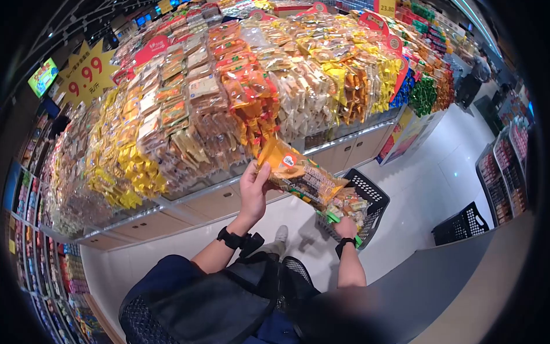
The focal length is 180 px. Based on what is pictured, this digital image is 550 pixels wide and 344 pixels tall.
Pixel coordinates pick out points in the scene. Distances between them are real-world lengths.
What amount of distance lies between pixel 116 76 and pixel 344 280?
1676mm

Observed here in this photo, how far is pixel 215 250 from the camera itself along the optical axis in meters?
0.356

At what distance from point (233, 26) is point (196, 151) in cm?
79.7

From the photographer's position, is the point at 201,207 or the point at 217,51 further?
the point at 201,207

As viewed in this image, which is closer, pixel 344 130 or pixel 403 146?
pixel 344 130

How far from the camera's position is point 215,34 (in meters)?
0.771

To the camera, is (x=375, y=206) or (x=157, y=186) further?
(x=375, y=206)

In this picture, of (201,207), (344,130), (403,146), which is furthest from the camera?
(403,146)

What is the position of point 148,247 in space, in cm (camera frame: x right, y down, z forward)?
(-119.2, 72.5, 127.1)

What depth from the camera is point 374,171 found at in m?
1.598

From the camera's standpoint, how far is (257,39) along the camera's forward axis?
28.27 inches

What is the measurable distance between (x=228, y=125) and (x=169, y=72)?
1.414 feet

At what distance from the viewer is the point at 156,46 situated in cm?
75.2

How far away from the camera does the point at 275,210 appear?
1.520 metres

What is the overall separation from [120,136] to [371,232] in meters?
1.411

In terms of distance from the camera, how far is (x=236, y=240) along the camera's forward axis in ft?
1.210

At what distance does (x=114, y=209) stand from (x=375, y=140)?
194.4cm

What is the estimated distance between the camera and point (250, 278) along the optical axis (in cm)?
31.9

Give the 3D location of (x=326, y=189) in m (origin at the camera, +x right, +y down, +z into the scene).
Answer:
(0.104, 0.034, 0.351)

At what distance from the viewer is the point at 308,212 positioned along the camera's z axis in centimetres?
152.4

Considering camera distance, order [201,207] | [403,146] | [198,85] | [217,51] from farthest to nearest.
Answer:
[403,146]
[201,207]
[217,51]
[198,85]

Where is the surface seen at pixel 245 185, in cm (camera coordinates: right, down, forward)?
(-6.1, 2.9, 36.3)

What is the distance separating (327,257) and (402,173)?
1.142 meters
